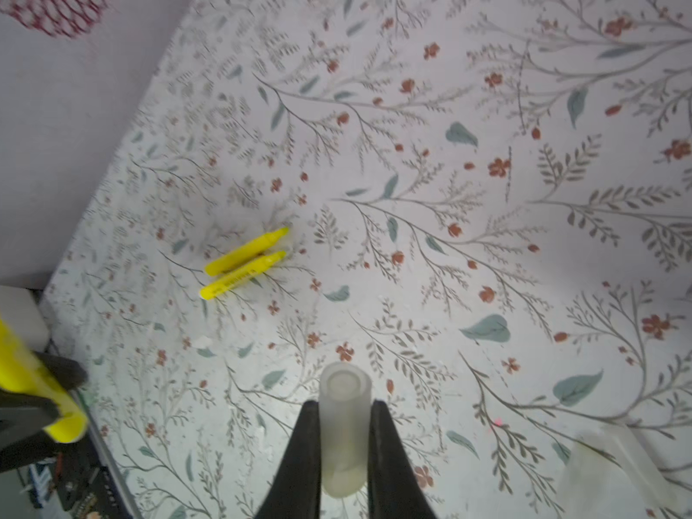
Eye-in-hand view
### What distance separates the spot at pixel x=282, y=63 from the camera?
39.0 cm.

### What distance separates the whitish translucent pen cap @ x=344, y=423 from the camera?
9.0 cm.

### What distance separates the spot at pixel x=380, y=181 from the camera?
29.1 cm.

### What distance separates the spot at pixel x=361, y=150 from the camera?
30.8 cm.

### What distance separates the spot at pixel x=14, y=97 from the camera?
46.5 cm.

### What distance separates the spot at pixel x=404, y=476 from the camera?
6.5 cm.

